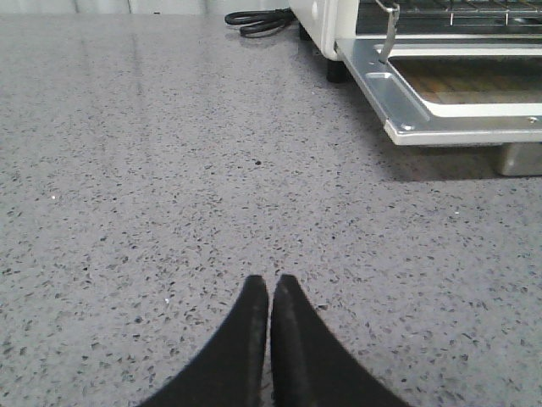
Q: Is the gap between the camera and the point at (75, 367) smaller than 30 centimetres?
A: Yep.
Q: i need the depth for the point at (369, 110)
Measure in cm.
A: Approx. 33.0 centimetres.
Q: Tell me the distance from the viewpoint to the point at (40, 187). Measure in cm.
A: Approx. 23.6 centimetres.
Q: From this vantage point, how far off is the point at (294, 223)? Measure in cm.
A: Approx. 21.3 centimetres.
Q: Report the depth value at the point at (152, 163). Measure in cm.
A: Approx. 25.9 centimetres.
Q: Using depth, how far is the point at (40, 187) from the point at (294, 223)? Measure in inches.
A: Approx. 5.7 inches.
